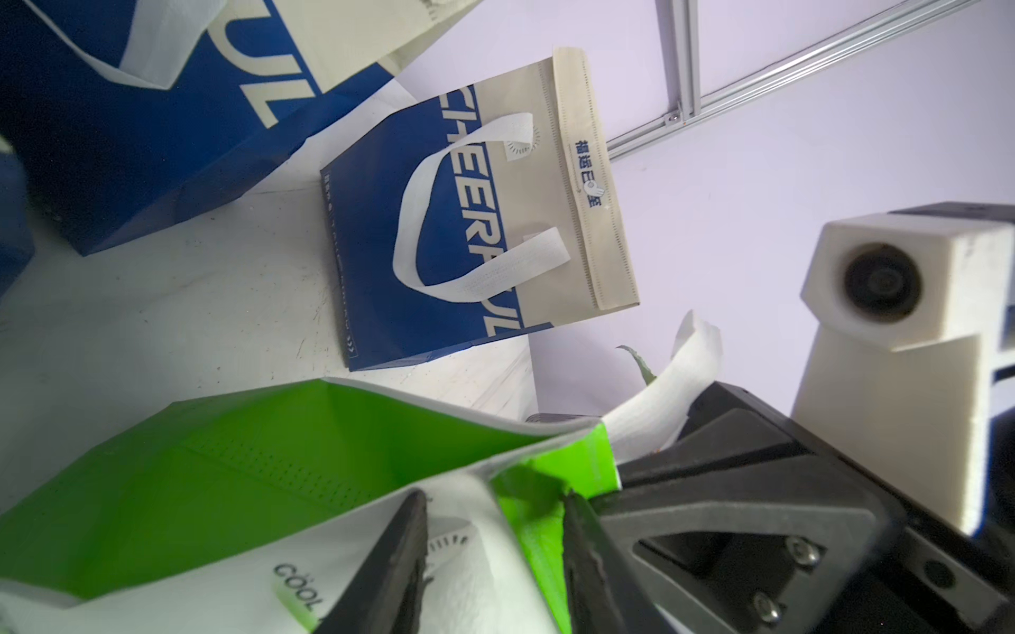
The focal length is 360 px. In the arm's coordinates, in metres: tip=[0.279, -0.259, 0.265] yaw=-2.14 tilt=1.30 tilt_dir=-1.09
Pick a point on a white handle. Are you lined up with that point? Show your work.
White handle: pixel (541, 254)
Spot straight below the gripper: (499, 514)
Offset right in the image ≈ 0.097 m
Offset up in the image ≈ 0.158 m
Image right, in the arm's axes = (cos(yaw), sin(yaw)) = (cos(-2.14), sin(-2.14)) = (-0.539, -0.842)
Image up, in the arm's axes = (-sin(yaw), cos(yaw)) = (0.842, -0.539)
Move = offset right * image right + offset up * image up = 0.097 * (-0.539, -0.842) + 0.158 * (0.842, -0.539) = (0.081, -0.167) m
Goal = tip + move = (0.279, -0.259) + (0.081, -0.167) = (0.360, -0.426) m
Distance to move = sqrt(0.081^2 + (-0.167)^2) = 0.186 m
Lined up (within 0.02 m)? 0.186 >= 0.02, so no
